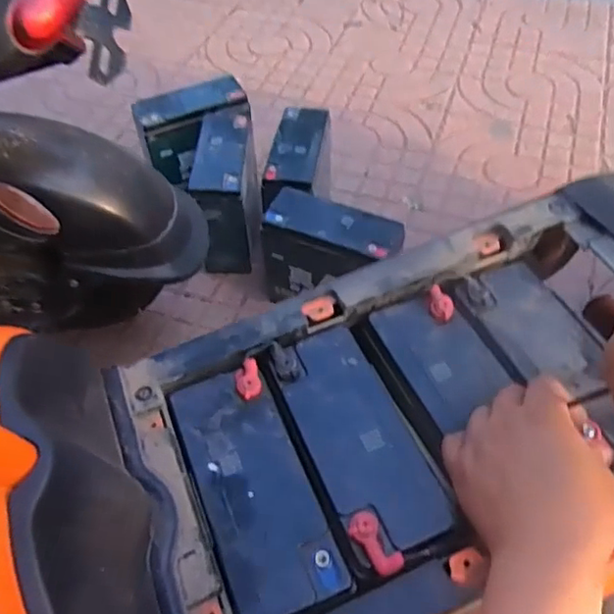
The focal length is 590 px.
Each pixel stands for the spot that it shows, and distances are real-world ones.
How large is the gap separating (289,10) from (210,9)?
0.608ft

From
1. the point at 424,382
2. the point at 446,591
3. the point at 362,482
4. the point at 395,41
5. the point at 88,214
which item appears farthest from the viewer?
the point at 395,41

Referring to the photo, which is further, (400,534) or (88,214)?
(88,214)

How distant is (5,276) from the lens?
656 mm

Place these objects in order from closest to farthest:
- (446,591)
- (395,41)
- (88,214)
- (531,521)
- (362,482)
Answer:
1. (531,521)
2. (446,591)
3. (362,482)
4. (88,214)
5. (395,41)

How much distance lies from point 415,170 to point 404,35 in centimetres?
44.7

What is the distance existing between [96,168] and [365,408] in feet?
1.32

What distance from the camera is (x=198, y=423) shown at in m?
0.42

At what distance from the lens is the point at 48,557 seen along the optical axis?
0.26 meters

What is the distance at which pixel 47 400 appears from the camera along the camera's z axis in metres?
0.33

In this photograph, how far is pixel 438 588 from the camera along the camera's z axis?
343 mm

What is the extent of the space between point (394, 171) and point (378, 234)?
1.176ft

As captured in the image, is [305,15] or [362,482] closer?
[362,482]

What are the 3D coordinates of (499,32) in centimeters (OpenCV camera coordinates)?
(42.7, -60.7, 130.6)

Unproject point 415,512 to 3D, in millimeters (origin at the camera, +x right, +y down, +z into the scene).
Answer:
(69, 131, 377)

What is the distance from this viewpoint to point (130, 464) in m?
0.39

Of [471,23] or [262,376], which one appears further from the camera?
[471,23]

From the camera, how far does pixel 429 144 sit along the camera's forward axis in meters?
1.09

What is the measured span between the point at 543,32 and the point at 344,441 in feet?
4.06

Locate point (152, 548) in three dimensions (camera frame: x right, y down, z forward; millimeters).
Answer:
(-92, 145, 353)

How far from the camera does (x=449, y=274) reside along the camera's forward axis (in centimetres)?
48.9

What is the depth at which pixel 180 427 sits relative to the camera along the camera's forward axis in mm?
424

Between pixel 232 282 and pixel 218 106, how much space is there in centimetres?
26.8
